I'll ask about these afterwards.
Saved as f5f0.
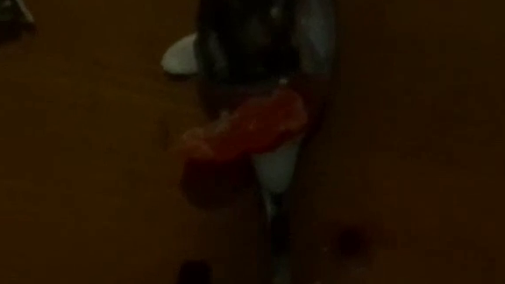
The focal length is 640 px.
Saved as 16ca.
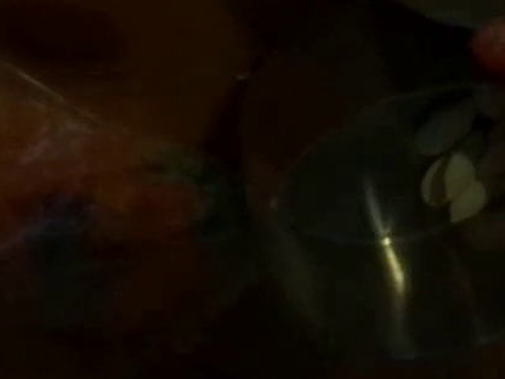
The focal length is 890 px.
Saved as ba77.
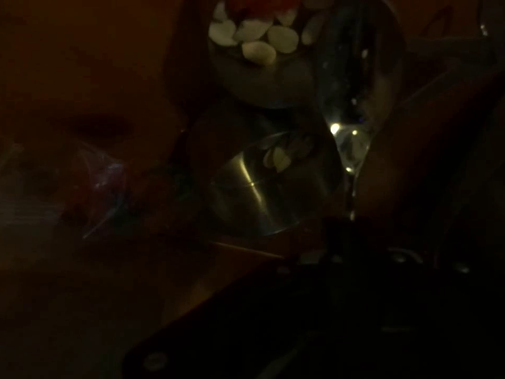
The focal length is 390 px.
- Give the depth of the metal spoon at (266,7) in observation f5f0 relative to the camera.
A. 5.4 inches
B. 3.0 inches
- A.
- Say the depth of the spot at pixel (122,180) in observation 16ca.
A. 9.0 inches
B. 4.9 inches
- A.
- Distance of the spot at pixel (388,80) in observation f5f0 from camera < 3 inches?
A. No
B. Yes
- A.
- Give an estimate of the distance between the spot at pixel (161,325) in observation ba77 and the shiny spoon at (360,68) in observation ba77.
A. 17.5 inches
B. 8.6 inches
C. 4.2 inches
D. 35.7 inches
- B.
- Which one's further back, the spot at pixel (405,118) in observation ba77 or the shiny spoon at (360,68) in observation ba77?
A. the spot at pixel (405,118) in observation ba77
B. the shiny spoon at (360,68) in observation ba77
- A.
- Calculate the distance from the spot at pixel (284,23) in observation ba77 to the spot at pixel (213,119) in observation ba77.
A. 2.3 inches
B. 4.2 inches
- A.
